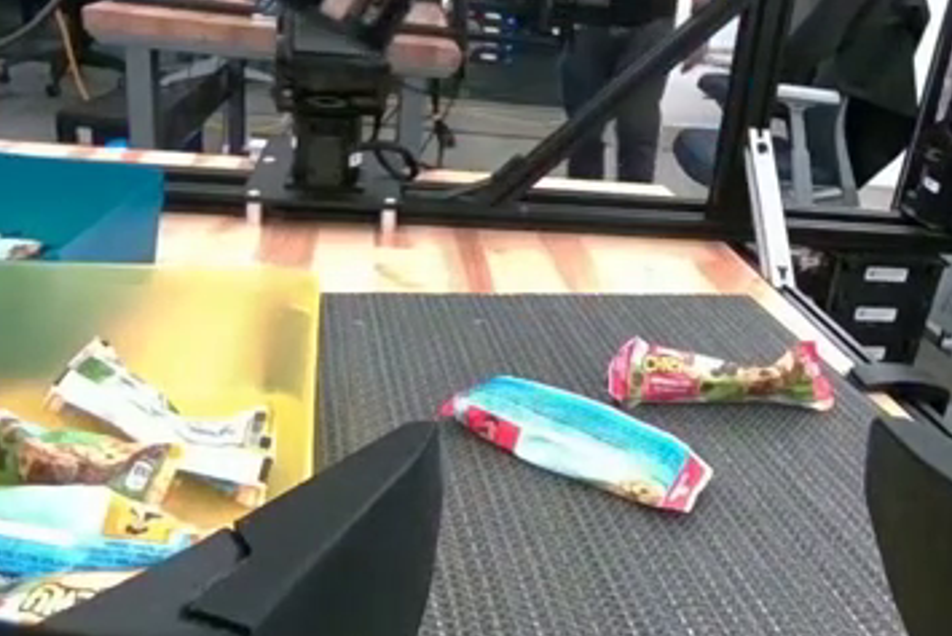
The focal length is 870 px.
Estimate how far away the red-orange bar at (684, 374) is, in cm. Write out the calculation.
Actual size ≈ 12.8 cm
Endpoints: (607, 374), (824, 374)
Apparent size = 824 - 607 = 217 px
Distance from the camera = focal length × actual size / apparent size = 870 × 12.8 / 217 = 51.3 cm
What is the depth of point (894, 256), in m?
0.859
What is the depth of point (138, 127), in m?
1.870
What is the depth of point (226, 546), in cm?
7.1
